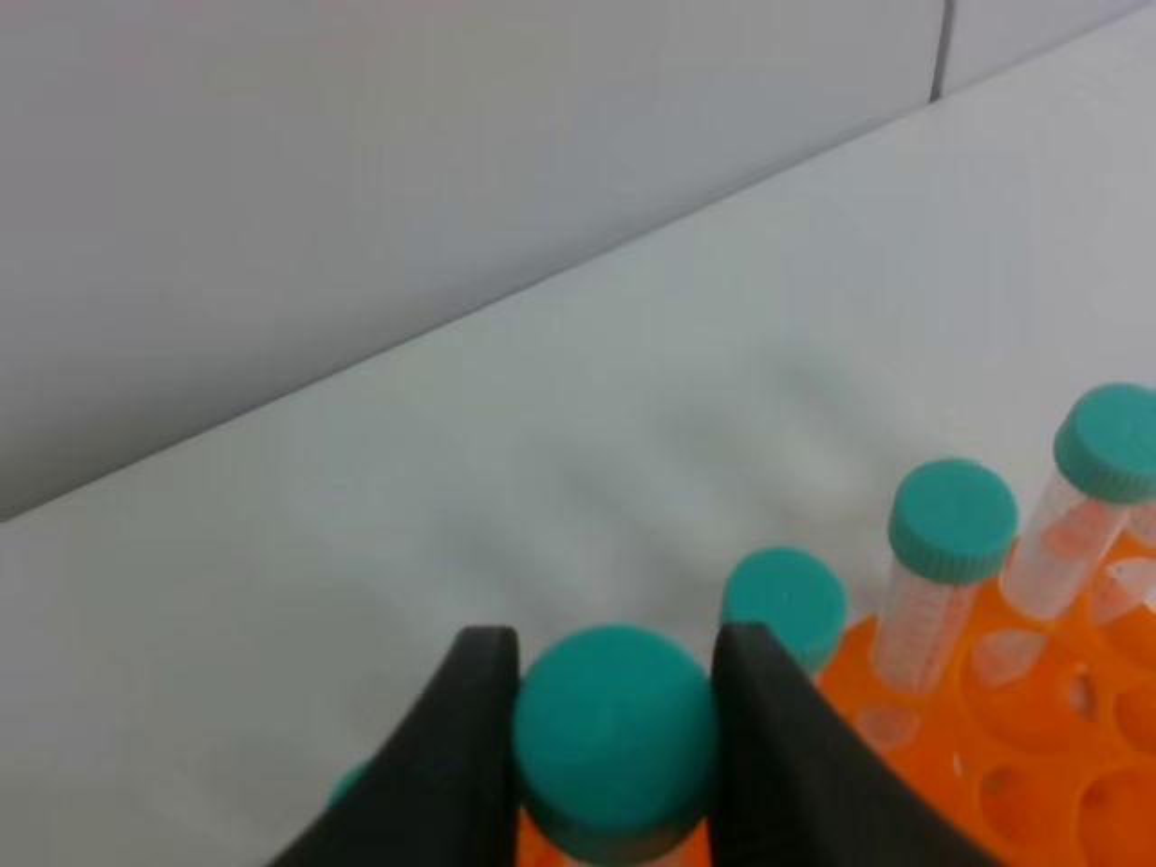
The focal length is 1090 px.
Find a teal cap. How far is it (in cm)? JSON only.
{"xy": [616, 727], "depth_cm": 10.3}
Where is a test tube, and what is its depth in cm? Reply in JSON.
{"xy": [1106, 441], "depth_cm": 19.4}
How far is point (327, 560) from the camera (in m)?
0.333
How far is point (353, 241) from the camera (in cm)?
35.6
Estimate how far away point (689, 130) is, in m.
0.390
